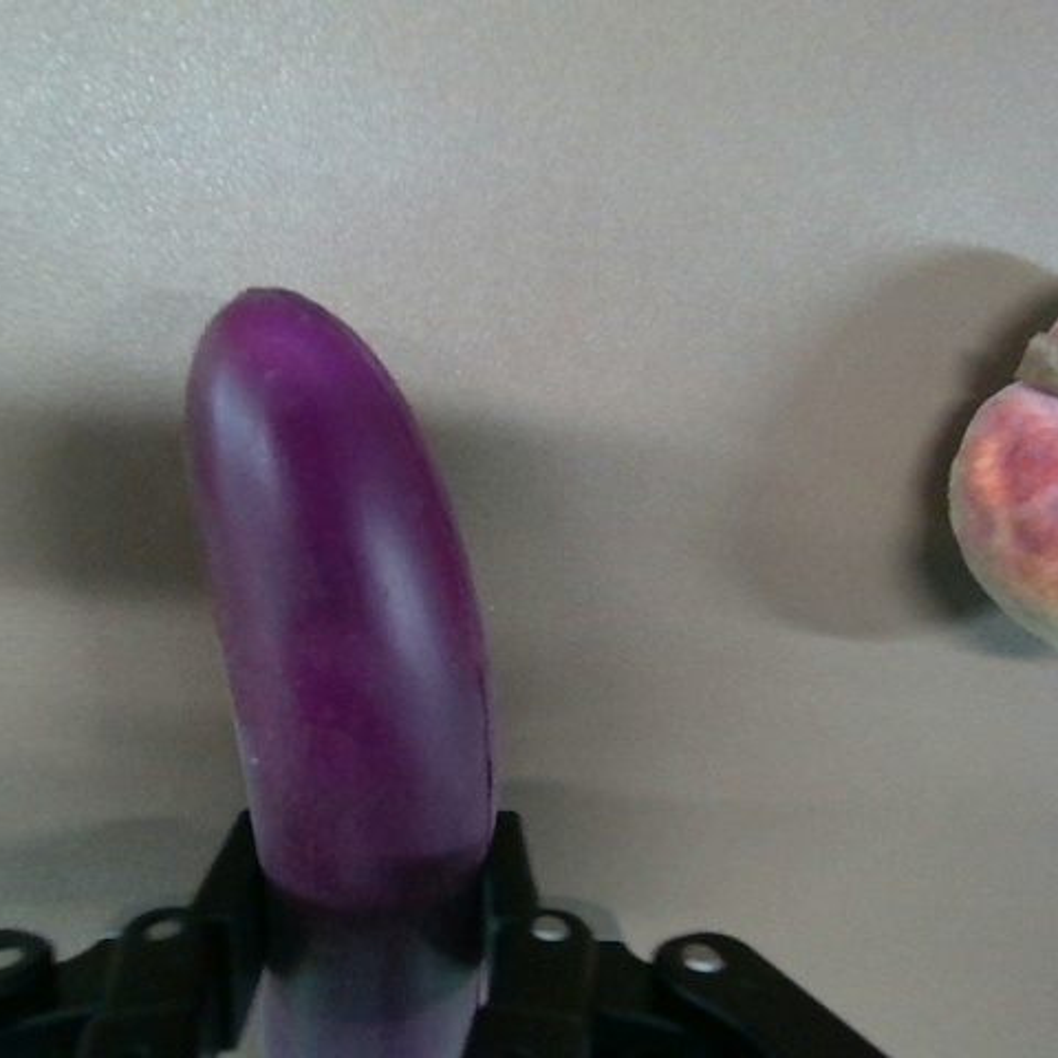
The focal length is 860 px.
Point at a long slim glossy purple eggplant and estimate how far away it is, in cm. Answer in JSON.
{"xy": [338, 560], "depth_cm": 10.7}
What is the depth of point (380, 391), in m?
0.11
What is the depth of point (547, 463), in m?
0.15
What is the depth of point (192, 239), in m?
0.12
